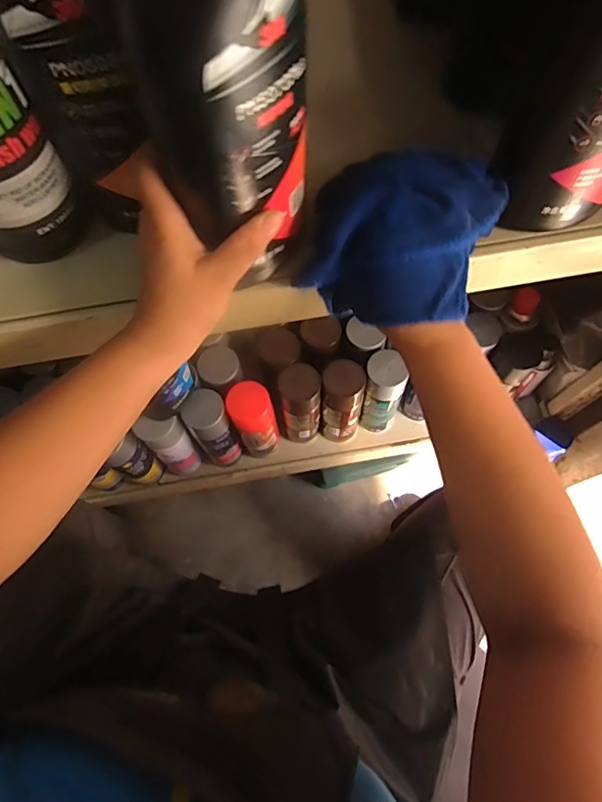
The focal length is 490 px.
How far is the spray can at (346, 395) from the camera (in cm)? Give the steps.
Edge pixels: (344, 359), (343, 442)
Physical span ≈ 13.4 cm
Span in the image = √((344 − 343)² + (442 − 359)²) = 83 px
Distance = focal length × physical span / span in the image = 490 × 13.4 / 83 = 79.1 cm
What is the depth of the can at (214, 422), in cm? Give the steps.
Edge pixels: (195, 389), (225, 466)
Physical span ≈ 13.1 cm
Span in the image = √((225 − 195)² + (466 − 389)²) = 83 px
Distance = focal length × physical span / span in the image = 490 × 13.1 / 83 = 77.3 cm
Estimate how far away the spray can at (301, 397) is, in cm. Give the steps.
Edge pixels: (298, 362), (298, 443)
Physical span ≈ 12.9 cm
Span in the image = 443 − 362 = 81 px
Distance = focal length × physical span / span in the image = 490 × 12.9 / 81 = 78.0 cm
